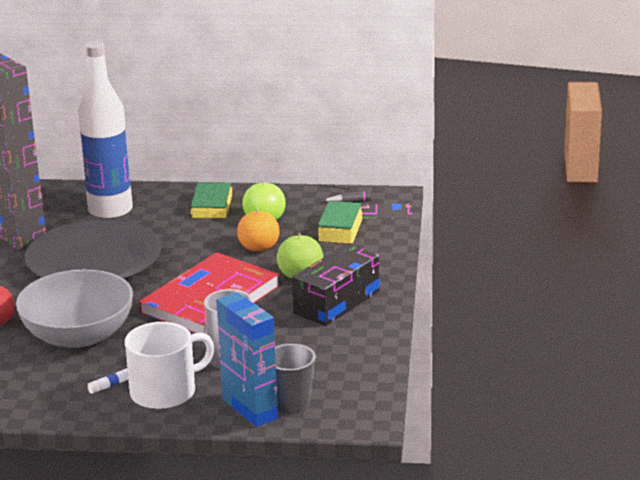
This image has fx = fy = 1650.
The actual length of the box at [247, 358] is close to 0.18 m.
